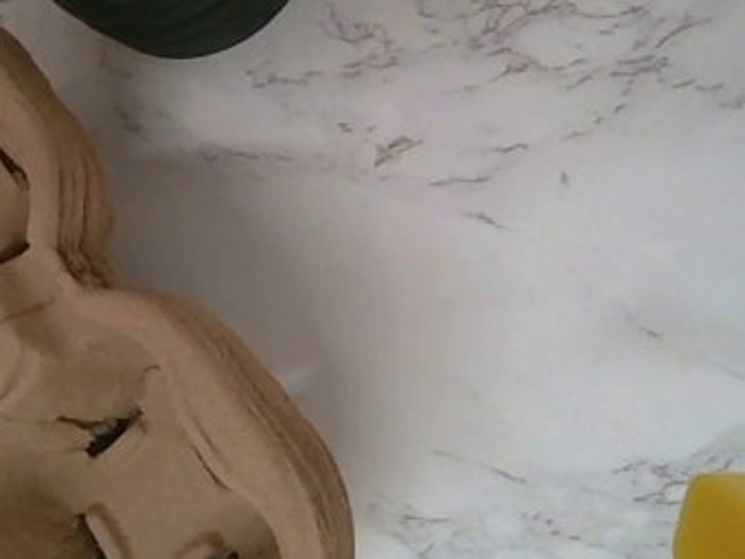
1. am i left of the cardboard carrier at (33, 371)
Nope
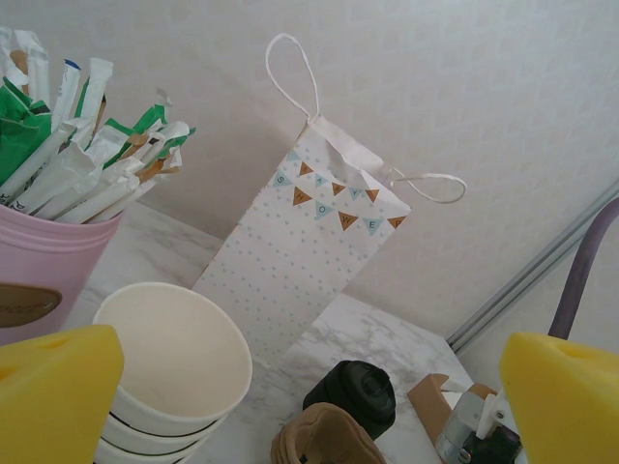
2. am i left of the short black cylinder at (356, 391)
Yep
